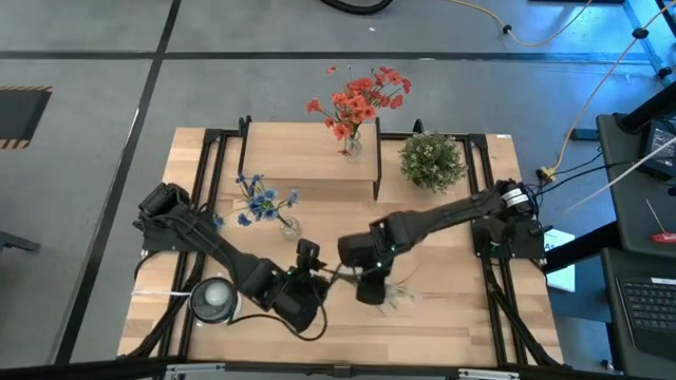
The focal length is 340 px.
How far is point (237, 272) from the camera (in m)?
0.626
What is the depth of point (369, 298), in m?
0.735
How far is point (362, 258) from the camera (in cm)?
70.4
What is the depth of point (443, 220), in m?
0.657
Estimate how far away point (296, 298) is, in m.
0.657
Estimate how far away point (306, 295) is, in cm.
72.9
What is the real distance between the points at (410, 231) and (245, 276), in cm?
32.5
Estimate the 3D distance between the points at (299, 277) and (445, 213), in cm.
34.1
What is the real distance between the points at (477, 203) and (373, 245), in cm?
22.3
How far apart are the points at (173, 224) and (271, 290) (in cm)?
22.2
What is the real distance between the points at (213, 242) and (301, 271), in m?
0.217
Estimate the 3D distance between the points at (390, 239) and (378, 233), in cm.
3.1
